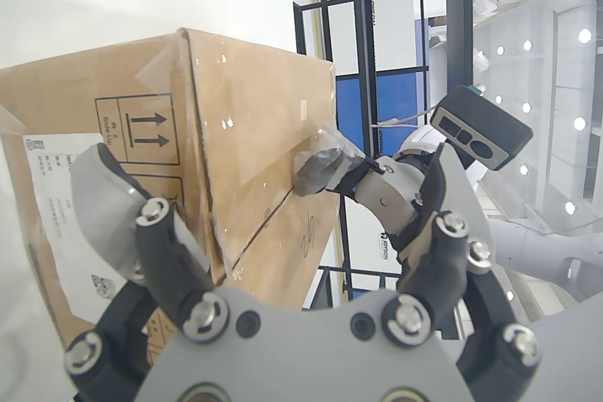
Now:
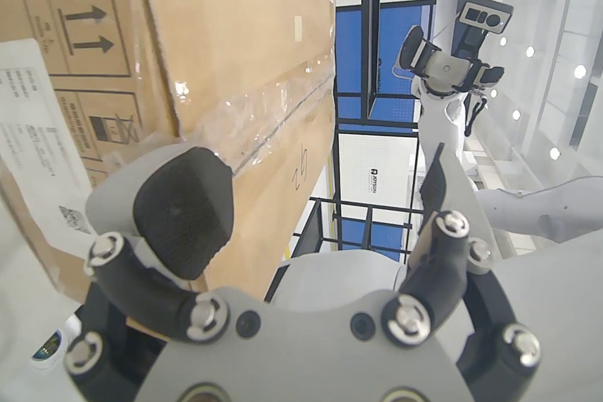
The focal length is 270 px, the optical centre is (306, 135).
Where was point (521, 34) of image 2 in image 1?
[515, 91]
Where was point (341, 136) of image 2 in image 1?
[347, 201]
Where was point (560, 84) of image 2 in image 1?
[562, 136]
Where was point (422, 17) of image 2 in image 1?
[417, 82]
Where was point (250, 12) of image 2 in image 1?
[267, 102]
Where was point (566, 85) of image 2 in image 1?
[569, 137]
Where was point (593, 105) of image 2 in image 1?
[600, 156]
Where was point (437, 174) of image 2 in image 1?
on the gripper
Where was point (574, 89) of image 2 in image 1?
[577, 141]
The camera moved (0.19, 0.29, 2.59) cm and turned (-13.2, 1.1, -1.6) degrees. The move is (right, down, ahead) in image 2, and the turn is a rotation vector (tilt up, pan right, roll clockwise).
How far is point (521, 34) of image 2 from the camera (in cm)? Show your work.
Same point in image 1: (515, 91)
Lens distortion: too large to triangulate
Depth ≈ 450.7 cm
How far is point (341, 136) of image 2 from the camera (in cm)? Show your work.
Same point in image 1: (347, 201)
Lens distortion: small
Corrected for the turn = (347, 201) rotated by (13.2, -1.1, 1.6) degrees = (340, 138)
Parallax in y = 138 - 136 = 2 px, too small to triangulate
Depth ≈ 359.7 cm
